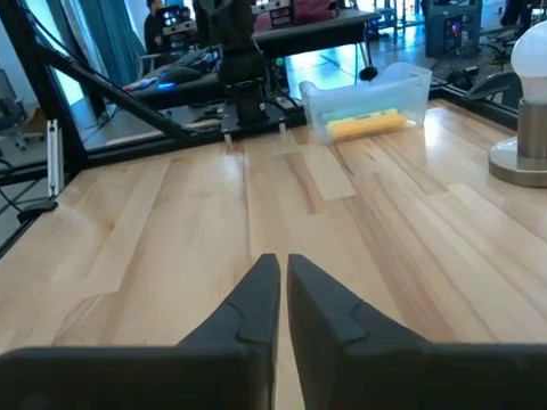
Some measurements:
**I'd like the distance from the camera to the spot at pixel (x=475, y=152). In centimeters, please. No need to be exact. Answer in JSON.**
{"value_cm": 50}

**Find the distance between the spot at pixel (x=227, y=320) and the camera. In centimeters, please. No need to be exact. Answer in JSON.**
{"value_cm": 7}

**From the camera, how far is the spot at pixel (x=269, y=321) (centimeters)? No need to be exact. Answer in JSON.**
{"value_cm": 7}

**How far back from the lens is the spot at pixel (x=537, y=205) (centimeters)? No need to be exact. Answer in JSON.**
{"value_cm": 38}

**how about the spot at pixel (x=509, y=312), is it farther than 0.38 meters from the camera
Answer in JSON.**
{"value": false}

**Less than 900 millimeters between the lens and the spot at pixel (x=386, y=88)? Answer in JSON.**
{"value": true}

